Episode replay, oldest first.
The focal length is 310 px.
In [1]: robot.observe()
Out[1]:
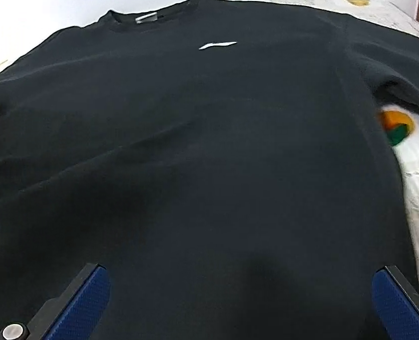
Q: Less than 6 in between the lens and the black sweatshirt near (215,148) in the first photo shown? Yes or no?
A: No.
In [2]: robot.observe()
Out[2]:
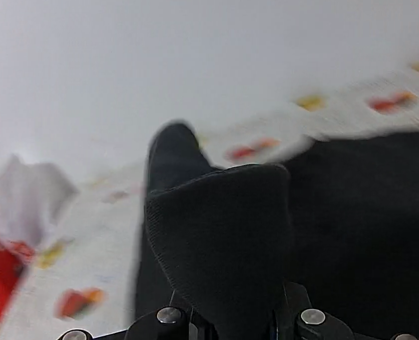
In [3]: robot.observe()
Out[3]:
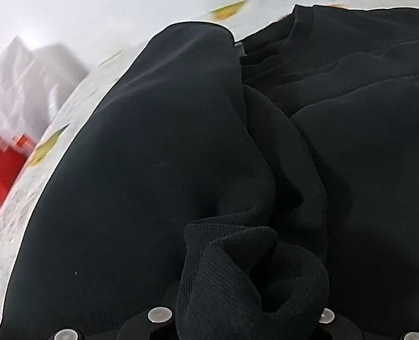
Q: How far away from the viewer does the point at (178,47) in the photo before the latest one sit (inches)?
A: About 21.2 in.
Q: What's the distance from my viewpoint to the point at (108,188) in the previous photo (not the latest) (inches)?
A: About 24.3 in.
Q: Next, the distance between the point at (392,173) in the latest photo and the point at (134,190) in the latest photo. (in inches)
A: About 4.9 in.
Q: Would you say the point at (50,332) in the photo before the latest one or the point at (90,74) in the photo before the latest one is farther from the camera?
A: The point at (90,74) in the photo before the latest one.
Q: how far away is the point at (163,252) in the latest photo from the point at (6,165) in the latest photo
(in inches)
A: About 27.1 in.
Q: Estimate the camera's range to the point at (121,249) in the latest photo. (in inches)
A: About 5.0 in.
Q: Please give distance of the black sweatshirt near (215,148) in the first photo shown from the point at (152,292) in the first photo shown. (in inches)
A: About 4.7 in.
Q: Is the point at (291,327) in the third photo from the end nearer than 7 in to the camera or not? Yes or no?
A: Yes.
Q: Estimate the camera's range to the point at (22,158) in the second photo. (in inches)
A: About 27.3 in.
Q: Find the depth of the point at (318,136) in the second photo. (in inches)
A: About 17.4 in.
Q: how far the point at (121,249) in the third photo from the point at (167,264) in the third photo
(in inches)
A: About 0.9 in.
